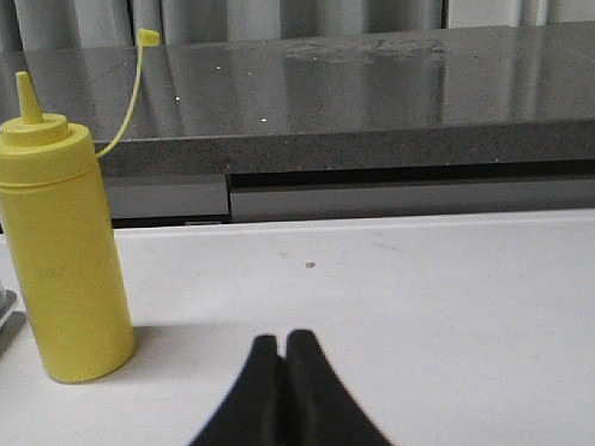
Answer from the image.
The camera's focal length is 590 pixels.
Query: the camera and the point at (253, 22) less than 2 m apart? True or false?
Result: True
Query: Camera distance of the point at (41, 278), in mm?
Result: About 355 mm
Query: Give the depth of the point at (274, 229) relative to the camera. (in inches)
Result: About 23.3 in
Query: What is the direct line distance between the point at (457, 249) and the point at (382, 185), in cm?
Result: About 11.0 cm
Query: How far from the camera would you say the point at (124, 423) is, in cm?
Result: About 36.1 cm
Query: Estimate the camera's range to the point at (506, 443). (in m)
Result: About 0.336 m
